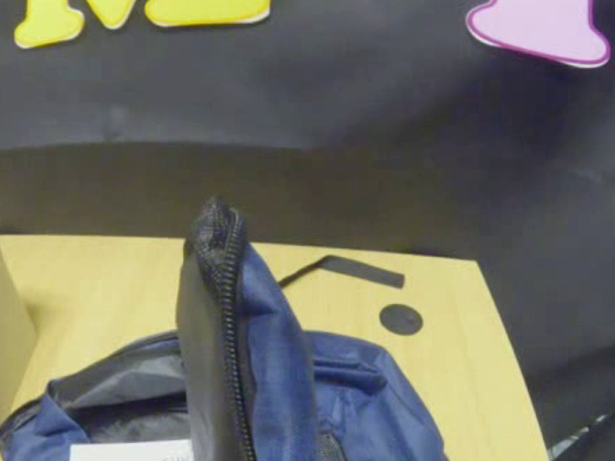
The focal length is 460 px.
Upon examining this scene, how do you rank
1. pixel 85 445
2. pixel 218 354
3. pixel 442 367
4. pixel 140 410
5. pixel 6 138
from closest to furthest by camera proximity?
pixel 218 354 → pixel 85 445 → pixel 140 410 → pixel 442 367 → pixel 6 138

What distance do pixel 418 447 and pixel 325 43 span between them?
1.610ft

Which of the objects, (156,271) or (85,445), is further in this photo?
(156,271)

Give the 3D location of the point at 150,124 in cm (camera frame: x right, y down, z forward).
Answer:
(-19.9, -17.0, 57.2)

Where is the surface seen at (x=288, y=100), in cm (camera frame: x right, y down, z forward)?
(-2.1, -18.4, 54.7)

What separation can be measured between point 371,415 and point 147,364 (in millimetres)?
211

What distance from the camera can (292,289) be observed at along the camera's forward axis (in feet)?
1.981

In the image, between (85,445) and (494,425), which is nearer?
(85,445)

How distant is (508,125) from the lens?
1.753 ft

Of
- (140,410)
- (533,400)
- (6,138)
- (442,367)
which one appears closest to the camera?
(140,410)

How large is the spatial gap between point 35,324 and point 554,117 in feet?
2.388

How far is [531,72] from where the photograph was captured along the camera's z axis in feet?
1.595

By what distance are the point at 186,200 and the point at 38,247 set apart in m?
0.281

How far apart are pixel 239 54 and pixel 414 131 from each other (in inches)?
9.21

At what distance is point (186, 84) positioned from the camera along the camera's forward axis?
21.37 inches

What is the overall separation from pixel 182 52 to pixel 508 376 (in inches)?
23.53

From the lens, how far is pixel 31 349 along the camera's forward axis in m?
0.467

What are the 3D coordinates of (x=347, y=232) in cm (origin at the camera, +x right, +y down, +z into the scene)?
(5.9, 0.1, 66.8)

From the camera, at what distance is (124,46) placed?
1.711 feet

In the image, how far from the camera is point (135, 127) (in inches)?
22.62

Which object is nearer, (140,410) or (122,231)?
(140,410)

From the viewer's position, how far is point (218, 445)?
12.6 cm

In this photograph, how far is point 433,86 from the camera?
1.701 feet
